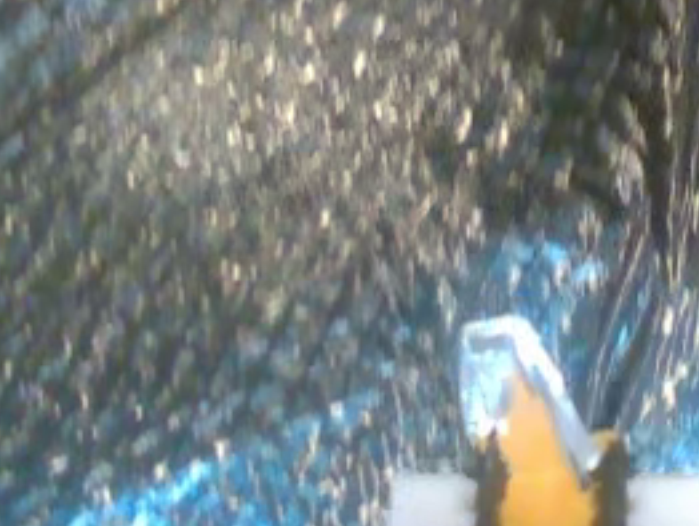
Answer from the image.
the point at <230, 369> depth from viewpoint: 36 cm
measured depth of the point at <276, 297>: 36 cm
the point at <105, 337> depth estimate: 36 cm
